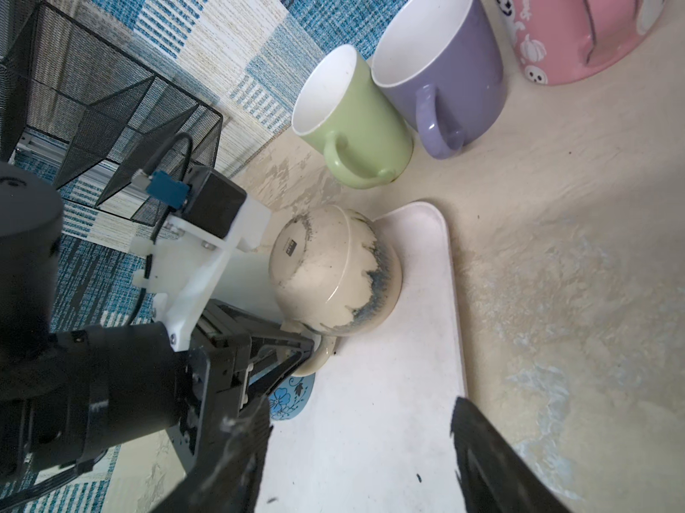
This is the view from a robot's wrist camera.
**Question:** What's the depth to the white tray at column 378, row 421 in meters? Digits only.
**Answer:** 0.228

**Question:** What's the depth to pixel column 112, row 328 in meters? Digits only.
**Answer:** 0.161

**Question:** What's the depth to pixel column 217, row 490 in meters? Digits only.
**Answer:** 0.065

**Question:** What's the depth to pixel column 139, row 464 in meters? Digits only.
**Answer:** 0.538

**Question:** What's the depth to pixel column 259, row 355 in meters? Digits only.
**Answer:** 0.214

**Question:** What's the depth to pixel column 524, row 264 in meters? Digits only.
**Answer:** 0.188

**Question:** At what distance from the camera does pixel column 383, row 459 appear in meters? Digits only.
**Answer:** 0.215

